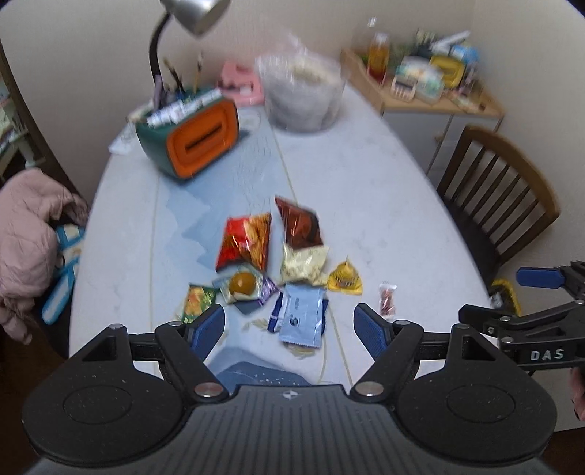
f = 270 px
**Question:** What distance is pixel (318, 330) from the camera at, in meters?
**Answer:** 0.377

**Question:** Would you say pixel (156, 430) lies more than 0.021 metres from where the camera is?
**Answer:** yes

**Question:** Which of these two is further from the camera: pixel (129, 255), pixel (258, 373)?
**Answer:** pixel (129, 255)

**Question:** Quick one: depth of pixel (515, 206), in meters?
**Answer:** 0.733

**Question:** Please compute the straight-line distance between pixel (156, 430) and pixel (515, 206). I need it in meters.
**Answer:** 1.104

